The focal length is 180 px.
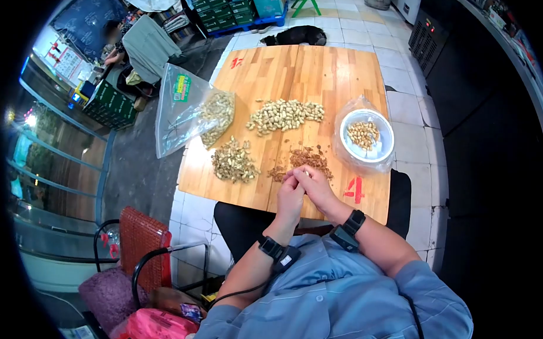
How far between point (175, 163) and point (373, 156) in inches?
59.19

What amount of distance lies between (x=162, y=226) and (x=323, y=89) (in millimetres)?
1047

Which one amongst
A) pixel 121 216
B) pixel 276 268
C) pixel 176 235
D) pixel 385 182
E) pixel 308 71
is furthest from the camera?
pixel 176 235

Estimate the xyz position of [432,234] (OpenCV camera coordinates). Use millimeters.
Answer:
(1107, 461, 816)

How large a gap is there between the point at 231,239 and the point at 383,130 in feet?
2.07

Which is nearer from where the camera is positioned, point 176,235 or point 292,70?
point 292,70

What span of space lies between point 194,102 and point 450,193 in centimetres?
152.1

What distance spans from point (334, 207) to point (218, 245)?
42.01 inches

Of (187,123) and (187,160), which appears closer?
(187,123)

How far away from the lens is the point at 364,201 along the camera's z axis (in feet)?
1.68

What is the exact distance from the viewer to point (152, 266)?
763 millimetres

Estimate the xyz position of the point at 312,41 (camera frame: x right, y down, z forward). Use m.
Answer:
(0.404, -1.334, 1.496)

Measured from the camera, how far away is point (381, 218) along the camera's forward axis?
0.48m

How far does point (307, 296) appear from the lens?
23.4 centimetres

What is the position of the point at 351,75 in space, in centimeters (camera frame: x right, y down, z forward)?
(33.9, -40.6, 65.2)

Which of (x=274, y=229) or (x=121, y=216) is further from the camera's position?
(x=121, y=216)

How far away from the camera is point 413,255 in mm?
267

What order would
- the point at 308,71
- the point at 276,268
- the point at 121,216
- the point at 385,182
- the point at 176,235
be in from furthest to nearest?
the point at 176,235, the point at 121,216, the point at 308,71, the point at 385,182, the point at 276,268

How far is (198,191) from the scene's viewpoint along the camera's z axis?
0.67 meters

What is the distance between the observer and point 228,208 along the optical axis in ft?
2.08

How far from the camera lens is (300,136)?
61.7cm

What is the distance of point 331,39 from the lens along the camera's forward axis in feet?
5.02

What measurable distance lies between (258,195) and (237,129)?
27.7 cm
